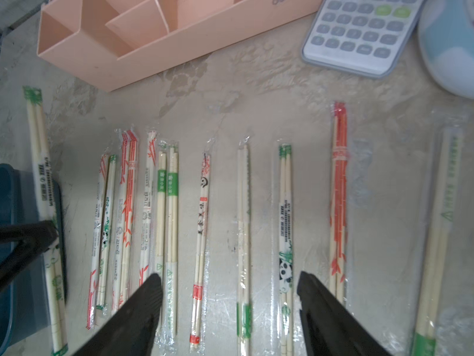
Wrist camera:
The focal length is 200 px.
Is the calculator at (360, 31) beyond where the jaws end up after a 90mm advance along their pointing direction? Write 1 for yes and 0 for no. 1
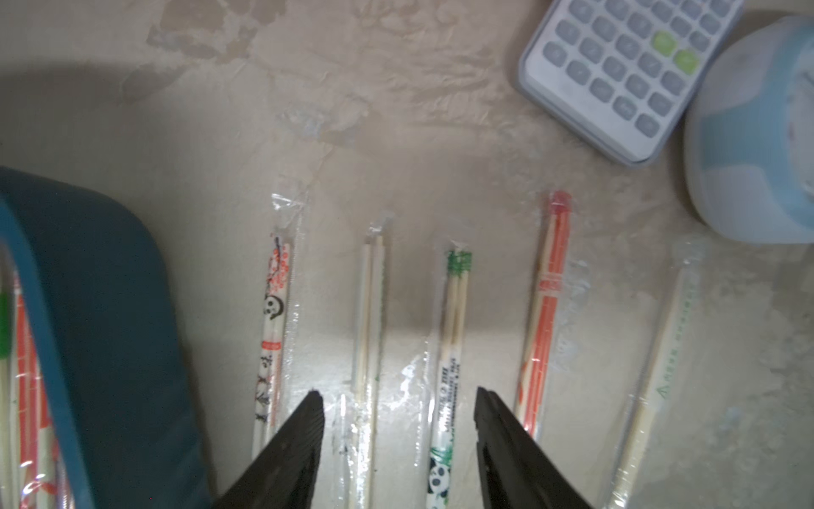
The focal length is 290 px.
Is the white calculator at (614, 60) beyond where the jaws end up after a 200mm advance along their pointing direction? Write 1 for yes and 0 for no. 0
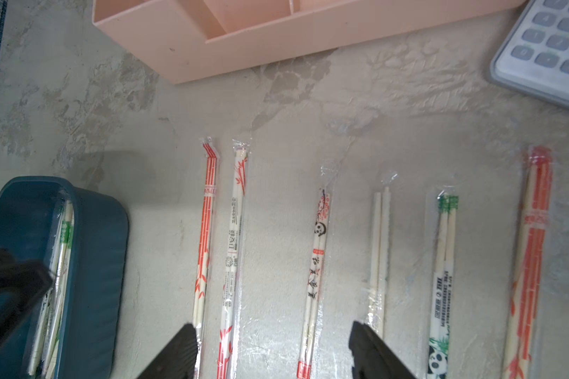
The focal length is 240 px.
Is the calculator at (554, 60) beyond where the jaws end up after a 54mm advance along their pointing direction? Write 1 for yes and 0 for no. 1
